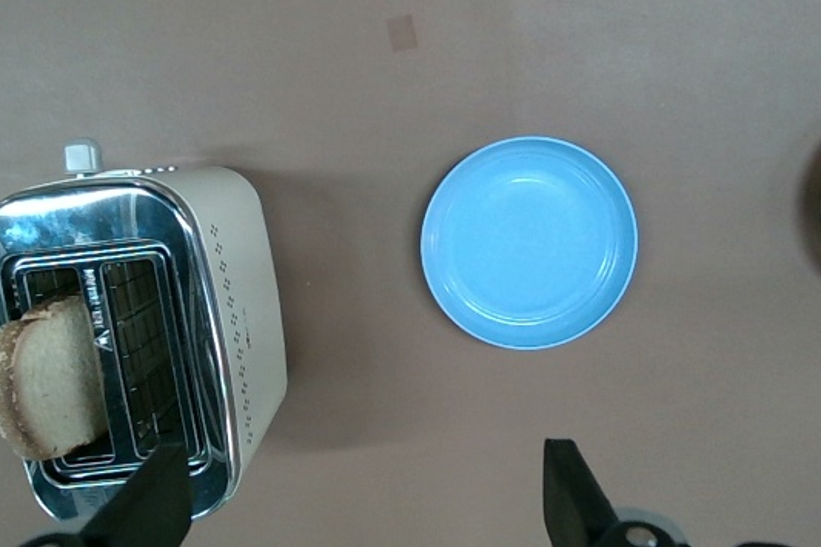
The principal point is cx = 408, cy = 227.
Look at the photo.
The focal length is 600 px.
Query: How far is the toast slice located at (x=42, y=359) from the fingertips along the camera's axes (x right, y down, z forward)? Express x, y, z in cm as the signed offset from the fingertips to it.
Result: [-22.3, 2.2, 21.3]
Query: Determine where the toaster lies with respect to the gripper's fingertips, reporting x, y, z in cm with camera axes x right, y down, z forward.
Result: [-15.0, -4.7, 22.5]
